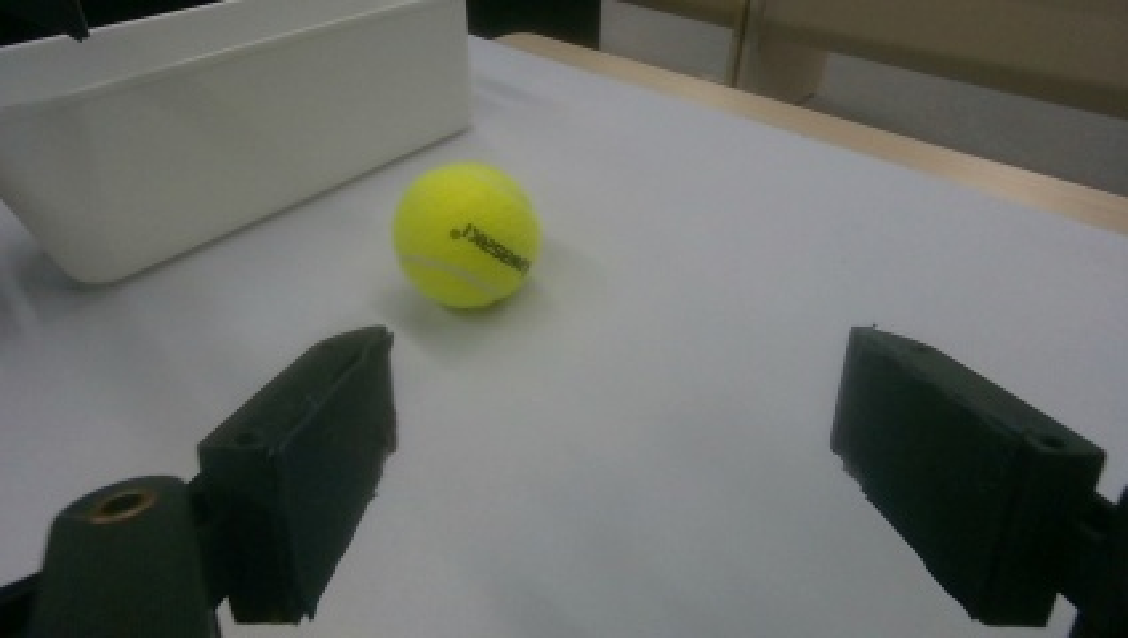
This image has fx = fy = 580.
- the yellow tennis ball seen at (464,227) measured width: 6.3 cm
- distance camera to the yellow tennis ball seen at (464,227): 24.2 cm
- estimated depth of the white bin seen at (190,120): 28.6 cm
